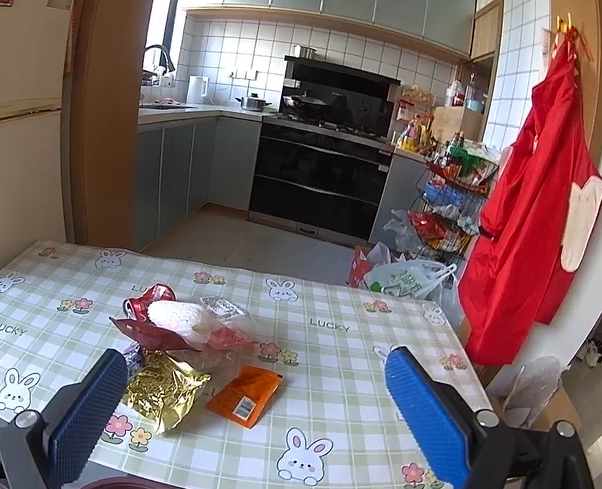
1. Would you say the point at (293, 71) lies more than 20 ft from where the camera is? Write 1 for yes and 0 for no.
0
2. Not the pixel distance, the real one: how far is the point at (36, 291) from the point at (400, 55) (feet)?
Straight line: 9.2 ft.
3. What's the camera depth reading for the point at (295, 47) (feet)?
About 7.4 ft from the camera.
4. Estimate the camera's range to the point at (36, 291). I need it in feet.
1.8 ft, roughly.
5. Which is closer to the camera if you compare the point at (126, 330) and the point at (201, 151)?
Looks like the point at (126, 330).
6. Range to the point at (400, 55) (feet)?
The depth is 7.4 ft.
